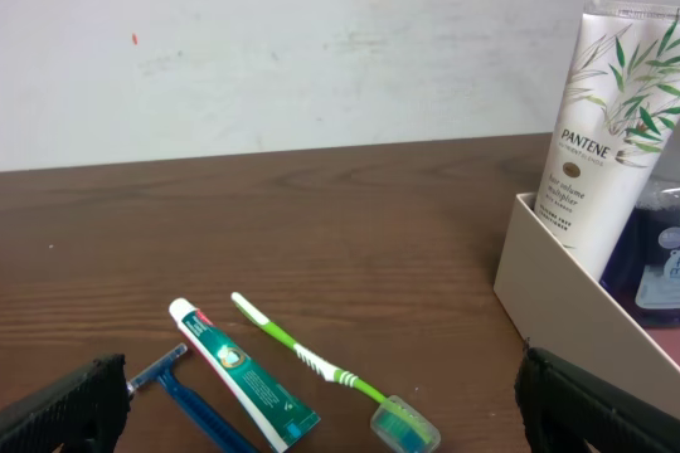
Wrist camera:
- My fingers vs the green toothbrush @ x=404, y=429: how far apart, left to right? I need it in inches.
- Right 2.1 inches
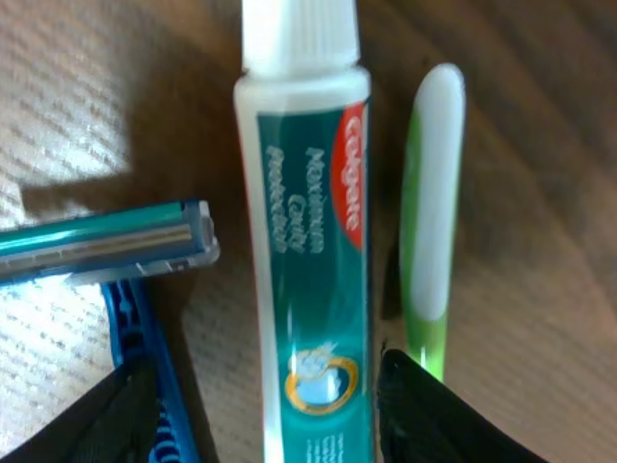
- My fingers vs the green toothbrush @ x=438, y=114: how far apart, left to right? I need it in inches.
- Right 1.4 inches
